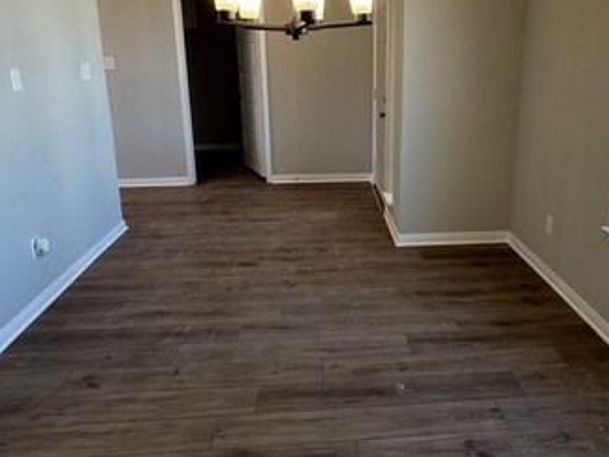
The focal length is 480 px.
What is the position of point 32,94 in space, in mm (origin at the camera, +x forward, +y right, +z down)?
(2912, -1562, -806)

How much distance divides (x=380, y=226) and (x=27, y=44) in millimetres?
2785

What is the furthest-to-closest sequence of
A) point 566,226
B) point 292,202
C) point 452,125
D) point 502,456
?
1. point 292,202
2. point 452,125
3. point 566,226
4. point 502,456

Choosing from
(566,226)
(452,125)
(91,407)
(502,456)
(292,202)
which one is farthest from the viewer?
(292,202)

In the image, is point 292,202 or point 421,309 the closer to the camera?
point 421,309

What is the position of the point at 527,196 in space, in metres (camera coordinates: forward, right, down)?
(3.28, 1.62, -0.24)

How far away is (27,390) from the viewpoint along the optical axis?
2.44 meters

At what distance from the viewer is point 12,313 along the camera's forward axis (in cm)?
285

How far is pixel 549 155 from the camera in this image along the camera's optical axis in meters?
2.91

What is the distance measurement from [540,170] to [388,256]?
1238mm

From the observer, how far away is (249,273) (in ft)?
11.2

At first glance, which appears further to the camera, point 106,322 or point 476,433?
point 106,322

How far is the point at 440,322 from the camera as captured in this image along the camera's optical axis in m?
2.70

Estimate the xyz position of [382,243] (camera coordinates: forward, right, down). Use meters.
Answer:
(3.76, 0.64, 0.10)

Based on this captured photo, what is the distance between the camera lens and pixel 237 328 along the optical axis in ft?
9.18

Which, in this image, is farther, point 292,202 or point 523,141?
point 292,202

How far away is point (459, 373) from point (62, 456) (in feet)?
5.46

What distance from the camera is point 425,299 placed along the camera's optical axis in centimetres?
293

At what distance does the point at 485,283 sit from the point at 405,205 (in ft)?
2.77

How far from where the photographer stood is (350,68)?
16.3 ft

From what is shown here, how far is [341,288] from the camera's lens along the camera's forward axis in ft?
10.3

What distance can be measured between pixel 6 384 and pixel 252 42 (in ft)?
12.5

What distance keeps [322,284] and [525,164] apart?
1678 mm
